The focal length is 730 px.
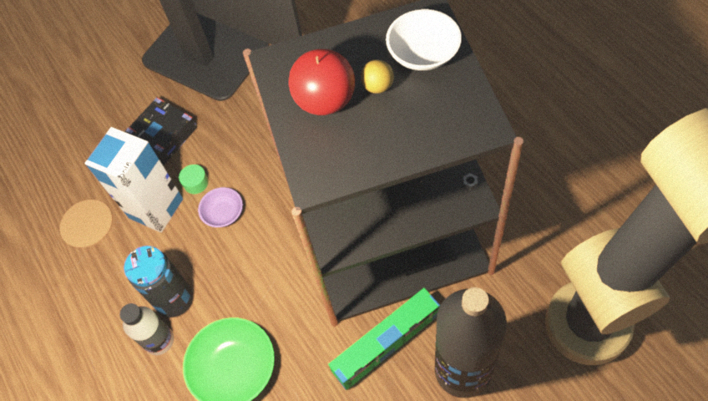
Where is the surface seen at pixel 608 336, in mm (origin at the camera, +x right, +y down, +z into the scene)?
(379, 202, 1085)

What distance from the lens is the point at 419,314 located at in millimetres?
1125

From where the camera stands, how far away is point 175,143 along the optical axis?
134.9 centimetres

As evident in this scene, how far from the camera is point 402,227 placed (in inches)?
40.24

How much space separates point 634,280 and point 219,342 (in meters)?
0.641

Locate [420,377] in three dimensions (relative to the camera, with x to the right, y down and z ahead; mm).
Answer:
(103, 273, 1127)

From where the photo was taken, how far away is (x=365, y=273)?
120.4cm

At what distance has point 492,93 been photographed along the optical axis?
0.881 meters

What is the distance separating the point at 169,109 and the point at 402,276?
0.543 metres

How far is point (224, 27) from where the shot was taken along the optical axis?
1.484m

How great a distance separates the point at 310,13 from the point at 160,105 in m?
0.364

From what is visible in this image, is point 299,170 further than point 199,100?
No

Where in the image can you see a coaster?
(86,224)

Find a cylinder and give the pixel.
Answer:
[194,179]

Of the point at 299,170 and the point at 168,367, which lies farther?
the point at 168,367

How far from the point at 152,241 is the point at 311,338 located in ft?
1.121

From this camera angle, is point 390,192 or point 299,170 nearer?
point 299,170

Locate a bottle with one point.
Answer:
(467, 341)

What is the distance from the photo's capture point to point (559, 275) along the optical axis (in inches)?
46.65

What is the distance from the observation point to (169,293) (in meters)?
1.129

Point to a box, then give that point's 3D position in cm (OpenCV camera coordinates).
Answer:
[384, 338], at (4.7, 21.1, 111.1)
